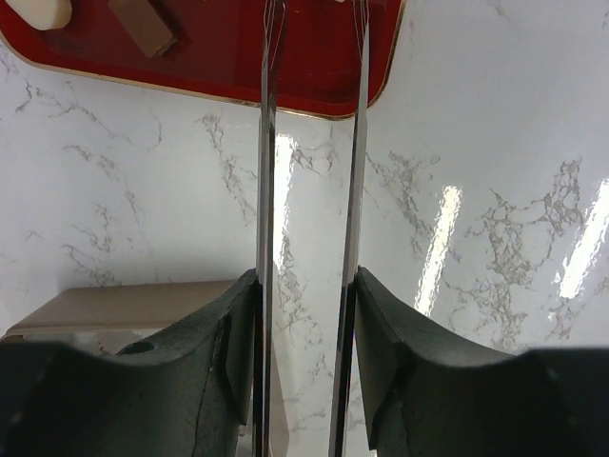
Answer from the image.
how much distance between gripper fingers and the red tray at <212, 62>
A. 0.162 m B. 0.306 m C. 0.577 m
A
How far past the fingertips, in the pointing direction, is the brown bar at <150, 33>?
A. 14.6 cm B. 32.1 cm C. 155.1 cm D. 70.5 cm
A
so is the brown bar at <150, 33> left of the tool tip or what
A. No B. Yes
B
